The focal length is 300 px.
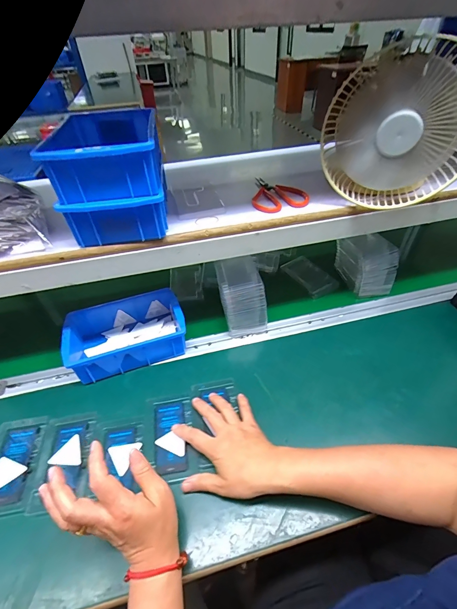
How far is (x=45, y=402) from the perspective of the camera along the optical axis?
498 millimetres

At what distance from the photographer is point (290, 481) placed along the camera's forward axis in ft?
1.153

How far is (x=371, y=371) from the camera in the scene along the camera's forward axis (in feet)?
1.709

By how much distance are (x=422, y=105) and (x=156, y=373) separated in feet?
1.865

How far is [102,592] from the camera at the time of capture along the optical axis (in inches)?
13.30

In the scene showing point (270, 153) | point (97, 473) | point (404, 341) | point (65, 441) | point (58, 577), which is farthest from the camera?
point (270, 153)

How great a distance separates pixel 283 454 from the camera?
37.5cm

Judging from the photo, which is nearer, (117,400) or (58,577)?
(58,577)

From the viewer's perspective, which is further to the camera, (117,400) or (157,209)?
(117,400)

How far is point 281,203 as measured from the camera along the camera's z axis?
483 millimetres

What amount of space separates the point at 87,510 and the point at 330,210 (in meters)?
0.504

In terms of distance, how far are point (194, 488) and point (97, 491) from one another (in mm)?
132

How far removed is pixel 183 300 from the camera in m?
0.646

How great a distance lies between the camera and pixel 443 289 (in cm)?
66.7

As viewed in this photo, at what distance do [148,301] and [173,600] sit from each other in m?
0.444

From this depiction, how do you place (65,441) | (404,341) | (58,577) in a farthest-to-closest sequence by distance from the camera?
(404,341) > (65,441) > (58,577)

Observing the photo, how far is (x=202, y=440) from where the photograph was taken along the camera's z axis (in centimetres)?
41.1

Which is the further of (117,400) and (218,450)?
(117,400)

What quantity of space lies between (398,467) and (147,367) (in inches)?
15.56

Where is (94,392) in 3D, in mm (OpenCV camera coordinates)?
(-224, 147, 501)

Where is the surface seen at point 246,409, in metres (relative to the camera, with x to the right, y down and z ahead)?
(0.027, 0.158, 0.454)

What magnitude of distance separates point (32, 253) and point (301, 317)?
1.552ft

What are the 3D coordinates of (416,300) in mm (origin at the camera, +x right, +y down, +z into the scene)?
(400, -9, 639)
